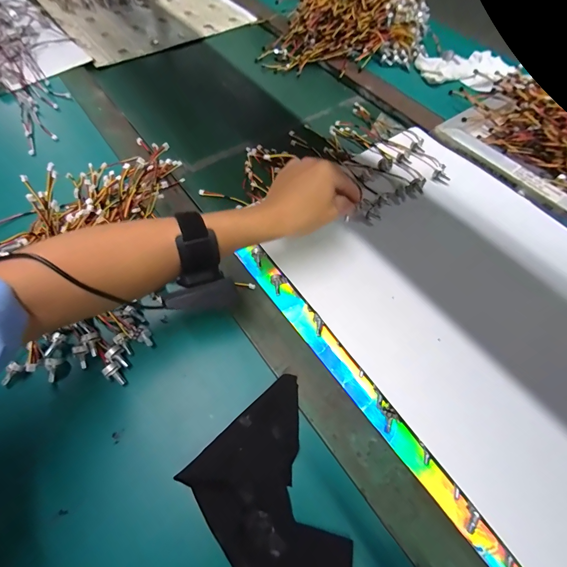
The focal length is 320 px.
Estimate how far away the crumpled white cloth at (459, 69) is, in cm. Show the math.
Opposite edges: (416, 68), (516, 69)
Physical span: about 20.2 cm
Span in the image = sqrt((516 - 416)^2 + (69 - 68)^2) = 100 px
Distance = focal length * physical span / span in the image = 320 * 20.2 / 100 = 64.6 cm
